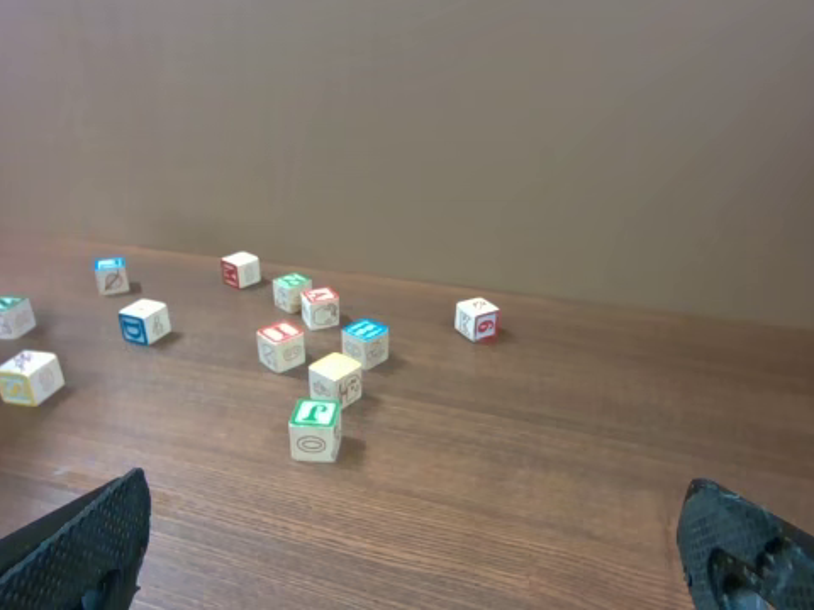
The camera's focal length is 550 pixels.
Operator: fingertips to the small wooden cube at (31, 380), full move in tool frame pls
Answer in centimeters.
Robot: Left 28.5 centimeters, then down 14.8 centimeters, then forward 26.9 centimeters
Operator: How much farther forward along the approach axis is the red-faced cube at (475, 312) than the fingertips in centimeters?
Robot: 39.6 centimeters
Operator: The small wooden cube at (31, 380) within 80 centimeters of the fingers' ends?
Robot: Yes
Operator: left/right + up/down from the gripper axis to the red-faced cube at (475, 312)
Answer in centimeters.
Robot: Right 5.4 centimeters, then down 15.1 centimeters
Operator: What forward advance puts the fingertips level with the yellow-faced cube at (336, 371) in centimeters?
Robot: 28.4 centimeters
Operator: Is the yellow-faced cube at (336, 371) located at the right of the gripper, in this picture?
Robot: No
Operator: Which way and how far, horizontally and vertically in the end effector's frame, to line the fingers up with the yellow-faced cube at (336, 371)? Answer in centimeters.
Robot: Left 6.1 centimeters, then down 14.8 centimeters
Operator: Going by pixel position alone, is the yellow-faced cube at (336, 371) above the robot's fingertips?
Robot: Yes
